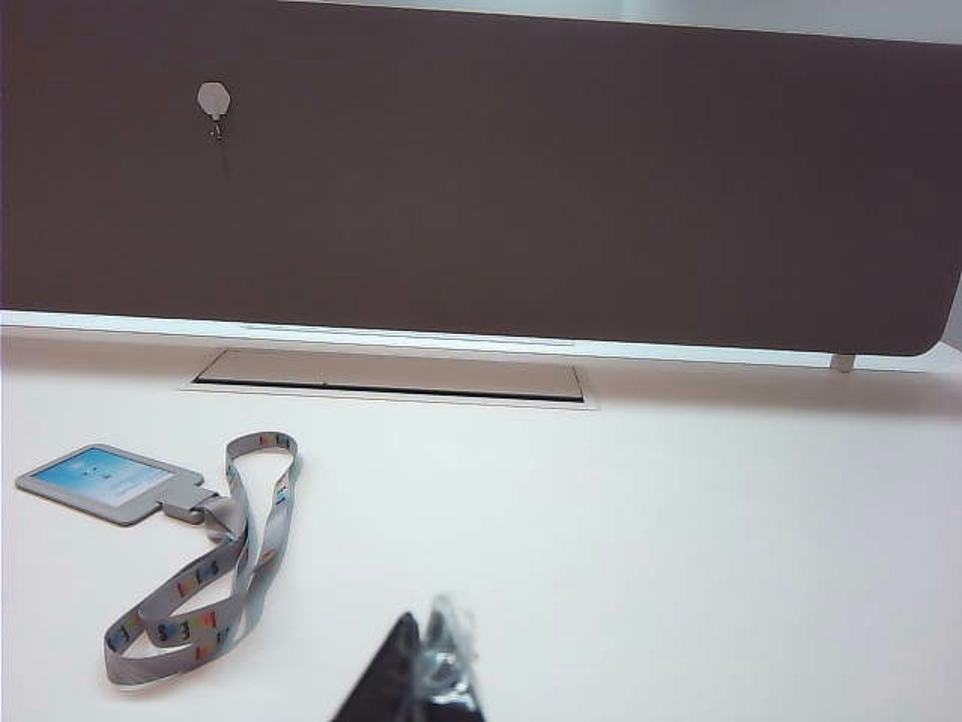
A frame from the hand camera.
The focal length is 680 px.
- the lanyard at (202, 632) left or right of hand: Left
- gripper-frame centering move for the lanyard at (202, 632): 0.132 meters left / 0.203 meters down
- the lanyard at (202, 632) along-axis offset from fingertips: 0.148 meters
